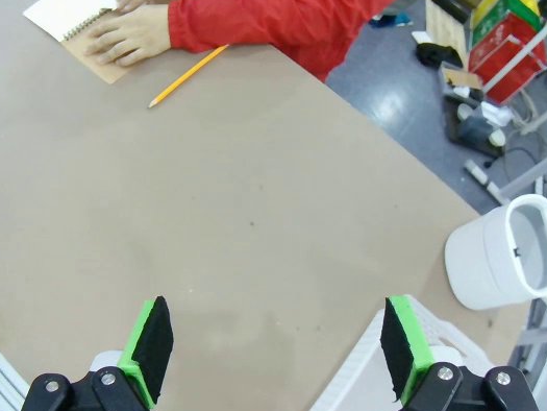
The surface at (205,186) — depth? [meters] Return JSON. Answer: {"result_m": 0.48}
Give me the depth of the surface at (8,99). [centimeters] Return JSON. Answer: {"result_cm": 46}
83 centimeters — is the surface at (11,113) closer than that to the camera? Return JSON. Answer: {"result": true}
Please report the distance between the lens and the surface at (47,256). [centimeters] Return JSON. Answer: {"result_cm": 41}
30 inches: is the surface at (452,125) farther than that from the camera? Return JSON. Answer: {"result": true}
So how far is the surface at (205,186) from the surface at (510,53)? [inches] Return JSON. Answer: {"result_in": 79}
